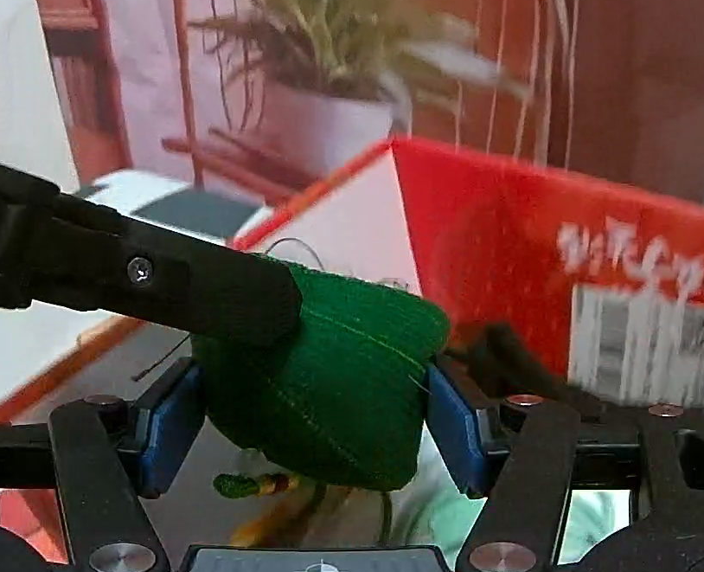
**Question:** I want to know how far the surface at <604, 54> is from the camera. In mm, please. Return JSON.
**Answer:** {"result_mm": 408}

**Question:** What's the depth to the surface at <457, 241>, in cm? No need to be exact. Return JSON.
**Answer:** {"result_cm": 31}

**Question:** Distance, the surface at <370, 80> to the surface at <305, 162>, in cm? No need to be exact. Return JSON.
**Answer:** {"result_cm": 13}

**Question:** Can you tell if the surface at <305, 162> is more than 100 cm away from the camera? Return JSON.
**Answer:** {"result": false}

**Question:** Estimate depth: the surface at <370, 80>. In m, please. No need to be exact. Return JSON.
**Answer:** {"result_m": 0.54}

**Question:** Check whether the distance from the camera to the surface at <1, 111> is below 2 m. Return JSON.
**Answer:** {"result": true}

